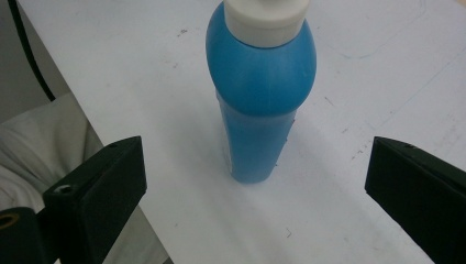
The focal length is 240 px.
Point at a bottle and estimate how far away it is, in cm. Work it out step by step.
Pixel: (258, 92)
Opposite edges: (215, 91), (309, 91)
Size in pixels = 309 - 215 = 94 px
Physical size ≈ 4.1 cm
Depth = focal length · physical size / size in pixels = 240 · 4.1 / 94 = 10.5 cm
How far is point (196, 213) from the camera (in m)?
0.236
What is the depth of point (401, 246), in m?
0.220
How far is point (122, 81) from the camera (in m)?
0.299
